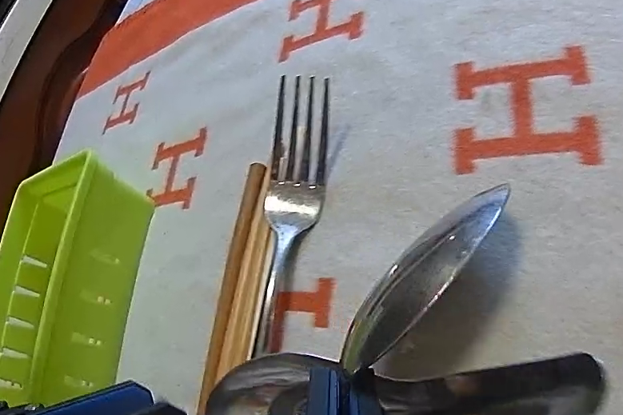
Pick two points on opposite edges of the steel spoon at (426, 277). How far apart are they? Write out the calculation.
Actual size ≈ 1.5 cm
Opposite edges: (401, 255), (444, 293)
Size in the image = √((444 − 401)² + (293 − 255)²) = 57 px
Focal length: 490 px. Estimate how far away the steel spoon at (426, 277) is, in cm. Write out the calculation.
Depth = focal length × actual size / size in the image = 490 × 1.5 / 57 = 12.9 cm
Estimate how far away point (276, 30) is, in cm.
22.8
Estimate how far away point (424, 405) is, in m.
0.11
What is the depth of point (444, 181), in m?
0.15
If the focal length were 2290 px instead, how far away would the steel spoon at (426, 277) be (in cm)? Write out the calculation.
Depth = focal length × actual size / size in the image = 2290 × 1.5 / 57 = 60.3 cm
